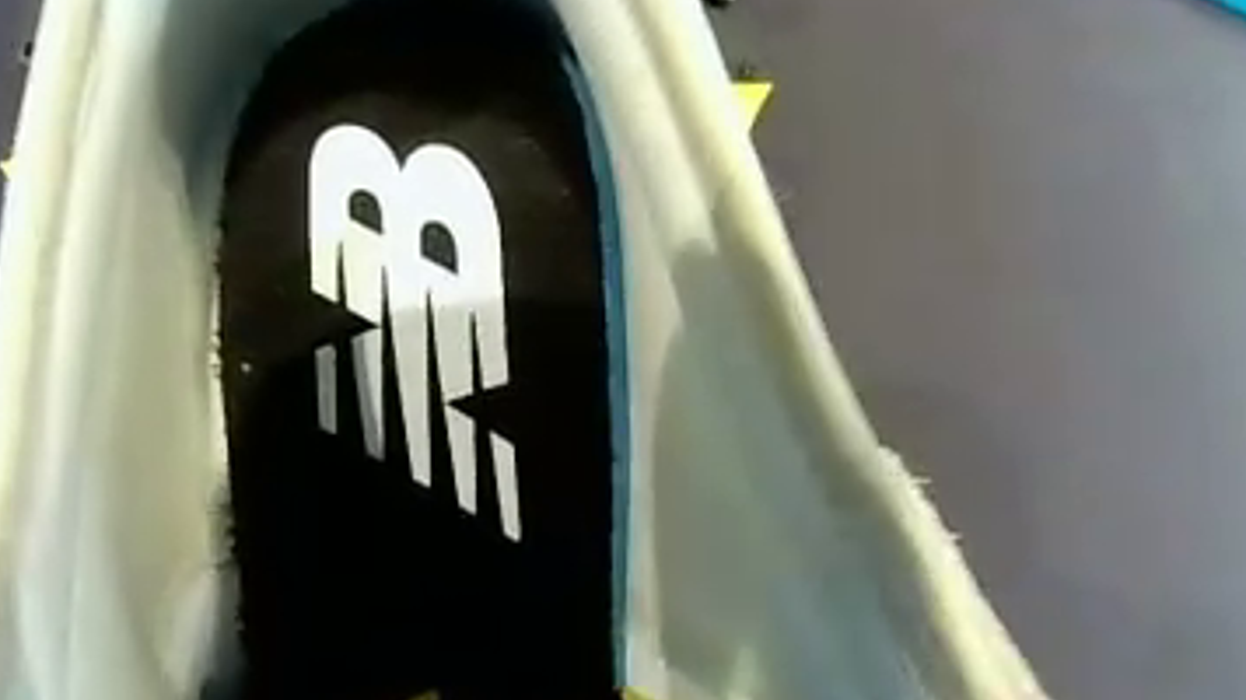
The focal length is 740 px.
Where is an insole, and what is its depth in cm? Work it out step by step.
Position in the image: (411, 232)
Endpoints: (236, 554), (610, 526)
Size in pixels = sqrt((610 - 236)^2 + (554 - 526)^2) = 375 px
True size: about 5.3 cm
Distance from the camera = focal length * true size / size in pixels = 740 * 5.3 / 375 = 10.5 cm
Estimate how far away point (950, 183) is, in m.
0.158
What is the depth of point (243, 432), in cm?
9.9
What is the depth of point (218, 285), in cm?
9.9
